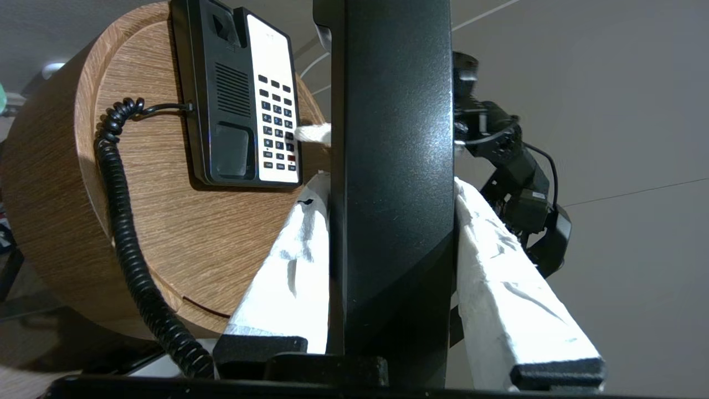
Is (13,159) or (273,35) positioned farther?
(273,35)

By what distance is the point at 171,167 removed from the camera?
0.358 meters

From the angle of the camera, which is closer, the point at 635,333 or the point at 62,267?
the point at 62,267

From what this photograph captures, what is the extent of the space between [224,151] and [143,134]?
0.076 m

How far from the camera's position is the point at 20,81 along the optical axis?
1.946 ft

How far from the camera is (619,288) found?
832 mm

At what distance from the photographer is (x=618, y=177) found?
2.640ft

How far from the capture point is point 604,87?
0.795 meters

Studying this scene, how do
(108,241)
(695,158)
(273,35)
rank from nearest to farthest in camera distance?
(108,241)
(273,35)
(695,158)

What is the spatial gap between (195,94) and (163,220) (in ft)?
0.434

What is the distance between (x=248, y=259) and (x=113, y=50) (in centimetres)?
25.1

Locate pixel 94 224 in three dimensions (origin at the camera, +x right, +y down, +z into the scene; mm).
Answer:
(-209, 12, 279)

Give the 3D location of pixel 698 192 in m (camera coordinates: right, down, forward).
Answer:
(0.725, -0.037, 0.742)

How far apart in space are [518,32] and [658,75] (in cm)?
31.1

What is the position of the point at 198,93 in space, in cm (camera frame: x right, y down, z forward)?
(-16.1, -11.7, 35.8)

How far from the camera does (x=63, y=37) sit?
522 mm

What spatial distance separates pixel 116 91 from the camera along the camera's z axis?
1.057 feet

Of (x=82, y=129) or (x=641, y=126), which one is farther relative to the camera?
(x=641, y=126)

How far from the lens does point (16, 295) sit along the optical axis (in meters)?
0.663

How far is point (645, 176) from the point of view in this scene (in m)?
0.781

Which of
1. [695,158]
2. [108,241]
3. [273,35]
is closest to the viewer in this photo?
[108,241]

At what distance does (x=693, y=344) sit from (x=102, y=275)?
1.107 m

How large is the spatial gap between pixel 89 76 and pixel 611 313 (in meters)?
1.071
